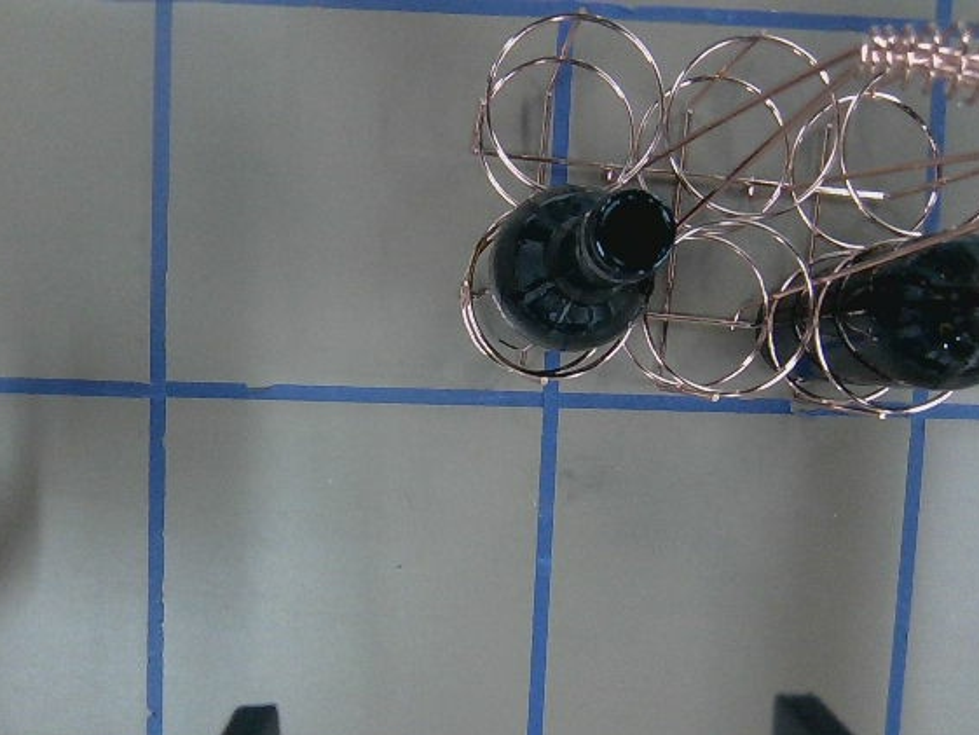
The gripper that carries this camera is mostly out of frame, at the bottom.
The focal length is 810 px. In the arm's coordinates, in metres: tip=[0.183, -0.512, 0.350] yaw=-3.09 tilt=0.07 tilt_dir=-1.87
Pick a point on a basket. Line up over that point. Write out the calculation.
Basket: pixel (718, 107)
Spot straight below the gripper: (468, 498)
Offset right in the picture ≈ 0.160 m
Offset up in the picture ≈ 0.241 m
Picture right, in the arm's axes = (cos(yaw), sin(yaw)) = (cos(-3.09), sin(-3.09)) = (-0.999, -0.052)
Picture up, in the arm's axes = (-sin(yaw), cos(yaw)) = (0.052, -0.999)
Move = offset right * picture right + offset up * picture up = 0.160 * (-0.999, -0.052) + 0.241 * (0.052, -0.999) = (-0.147, -0.249) m
Goal = tip + move = (0.183, -0.512) + (-0.147, -0.249) = (0.036, -0.761) m
Length of the move = sqrt((-0.147)^2 + (-0.249)^2) = 0.289 m
Already lined up (within 0.02 m)? 0.289 >= 0.02, so no
